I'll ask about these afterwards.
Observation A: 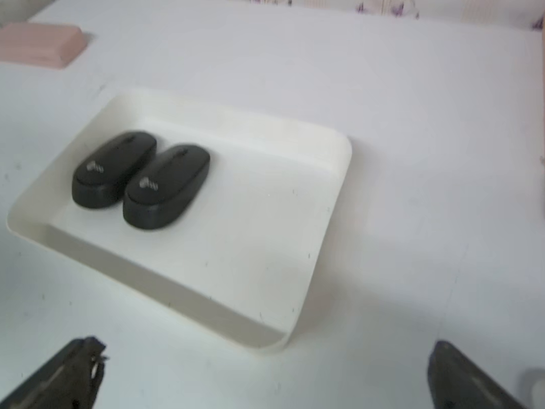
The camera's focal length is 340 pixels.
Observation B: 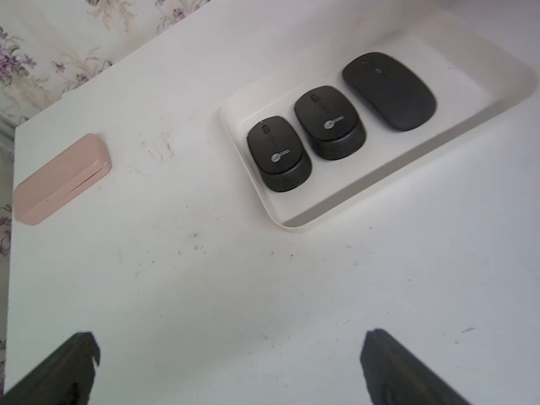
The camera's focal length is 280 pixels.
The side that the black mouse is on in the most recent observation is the right.
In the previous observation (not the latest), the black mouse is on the left.
